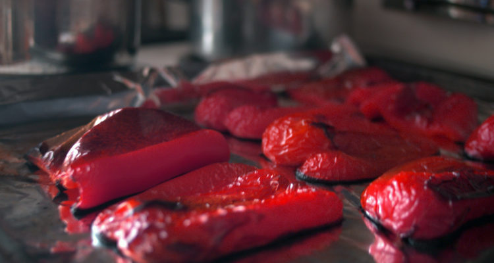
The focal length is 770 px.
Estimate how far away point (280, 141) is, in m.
0.432
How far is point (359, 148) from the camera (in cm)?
43.4
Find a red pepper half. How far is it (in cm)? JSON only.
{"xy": [129, 153], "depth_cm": 38.3}
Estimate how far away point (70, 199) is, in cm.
38.3
